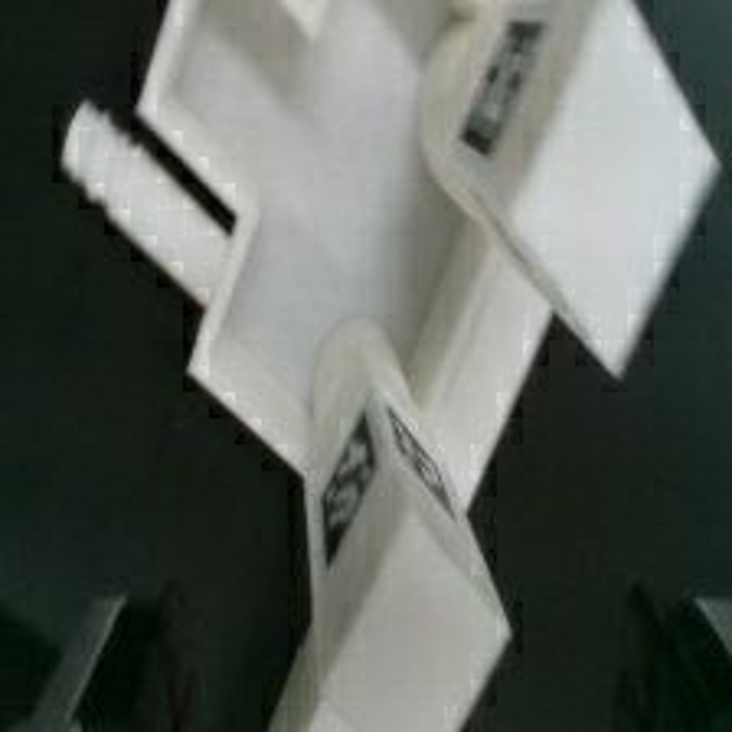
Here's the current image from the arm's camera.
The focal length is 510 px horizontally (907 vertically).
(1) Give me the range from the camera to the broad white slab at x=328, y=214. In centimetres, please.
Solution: 17.7 centimetres
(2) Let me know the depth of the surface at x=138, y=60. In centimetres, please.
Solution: 16.1 centimetres
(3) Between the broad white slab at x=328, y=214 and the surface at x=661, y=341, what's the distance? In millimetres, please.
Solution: 139 millimetres
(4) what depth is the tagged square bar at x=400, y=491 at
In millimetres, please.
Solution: 109 millimetres
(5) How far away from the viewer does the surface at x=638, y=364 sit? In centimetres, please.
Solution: 21.0 centimetres
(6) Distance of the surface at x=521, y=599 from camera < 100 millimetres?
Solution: no
